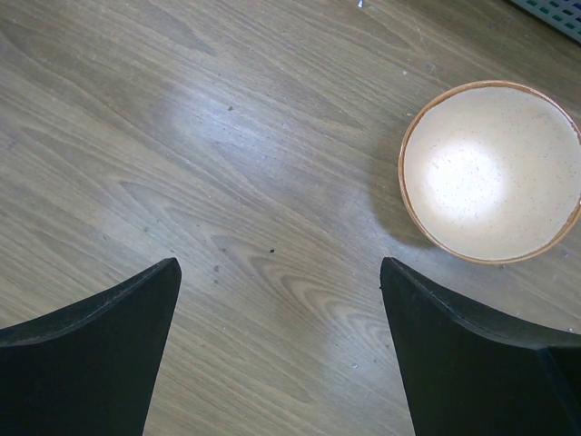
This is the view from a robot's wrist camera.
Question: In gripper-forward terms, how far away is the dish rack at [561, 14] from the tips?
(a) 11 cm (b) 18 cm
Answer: b

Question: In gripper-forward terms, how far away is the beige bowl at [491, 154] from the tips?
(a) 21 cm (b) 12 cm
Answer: b

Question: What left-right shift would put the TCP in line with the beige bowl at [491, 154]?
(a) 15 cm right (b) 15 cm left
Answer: a

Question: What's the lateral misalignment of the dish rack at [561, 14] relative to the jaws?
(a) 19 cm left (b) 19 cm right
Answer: b

